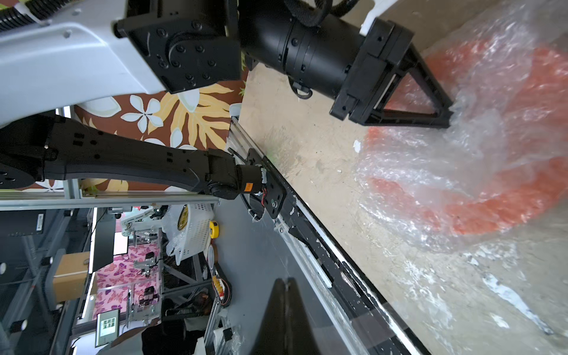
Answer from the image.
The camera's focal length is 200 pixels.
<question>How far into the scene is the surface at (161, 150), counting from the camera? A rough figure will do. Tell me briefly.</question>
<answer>The camera is 13 inches from the surface at (161, 150).</answer>
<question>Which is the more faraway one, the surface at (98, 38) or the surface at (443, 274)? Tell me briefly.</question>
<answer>The surface at (443, 274).</answer>
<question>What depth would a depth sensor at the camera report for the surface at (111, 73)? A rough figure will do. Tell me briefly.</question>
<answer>6 inches or so.</answer>
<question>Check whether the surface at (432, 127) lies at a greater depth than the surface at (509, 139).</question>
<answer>yes</answer>
